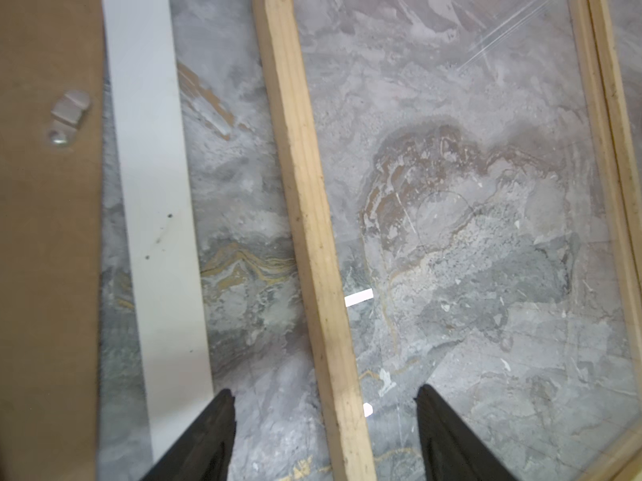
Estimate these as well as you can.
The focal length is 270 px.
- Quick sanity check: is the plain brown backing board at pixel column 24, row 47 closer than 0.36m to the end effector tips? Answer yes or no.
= Yes
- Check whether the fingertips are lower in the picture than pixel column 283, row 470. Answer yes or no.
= No
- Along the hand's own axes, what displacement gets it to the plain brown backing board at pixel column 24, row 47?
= Left by 0.112m, up by 0.105m, forward by 0.063m
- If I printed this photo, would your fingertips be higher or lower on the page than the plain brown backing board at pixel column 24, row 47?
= Lower
